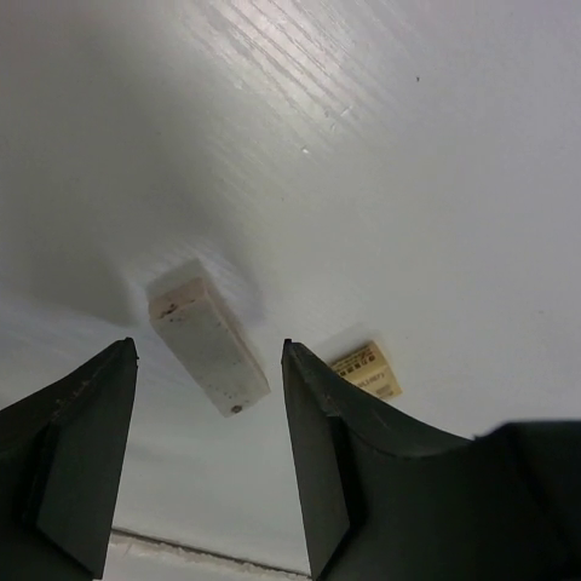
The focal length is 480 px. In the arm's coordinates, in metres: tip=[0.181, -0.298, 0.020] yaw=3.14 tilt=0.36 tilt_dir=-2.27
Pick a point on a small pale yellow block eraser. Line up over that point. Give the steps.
Small pale yellow block eraser: at (193, 320)
Where the gripper would land: (201, 331)
Gap right in the picture ≈ -0.002 m
Gap up in the picture ≈ 0.005 m
Picture right, in the arm's axes = (cos(yaw), sin(yaw)) = (cos(3.14), sin(3.14)) = (-1.000, 0.002)
Picture up, in the arm's axes = (-sin(yaw), cos(yaw)) = (-0.002, -1.000)
Move = gap right * picture right + gap up * picture up = -0.002 * (-1.000, 0.002) + 0.005 * (-0.002, -1.000) = (0.002, -0.005) m
Goal = tip + move = (0.181, -0.298) + (0.002, -0.005) = (0.183, -0.303) m
Distance to move = sqrt(0.002^2 + (-0.005)^2) = 0.005 m
Already lined up (within 0.02 m)? 0.005 < 0.02, so yes
